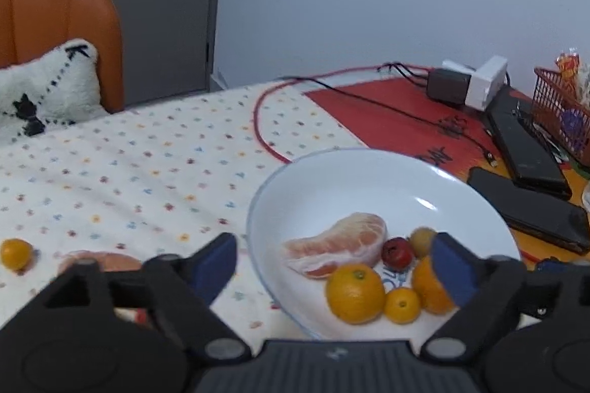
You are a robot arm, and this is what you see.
How far should the jaws open to grab the small orange fruit at column 355, row 292? Use cm. Answer in a sentence.
=> A gripper closing on the small orange fruit at column 355, row 292 needs an opening of about 3.7 centimeters.
How far is the small orange fruit at column 355, row 292 from me, looking through this camera? Use cm. Answer in a sentence.
=> The estimated depth of the small orange fruit at column 355, row 292 from the camera is 21.8 centimeters.
Need depth of the red basket at column 573, row 124 from the camera. Use cm. Answer in a sentence.
=> The depth of the red basket at column 573, row 124 is 51.9 centimeters.
So which is further, the small red fruit at column 397, row 255 or the white plate at column 321, row 186? Answer in a sentence.
=> Comparing the white plate at column 321, row 186 and the small red fruit at column 397, row 255, the more distant object is the white plate.
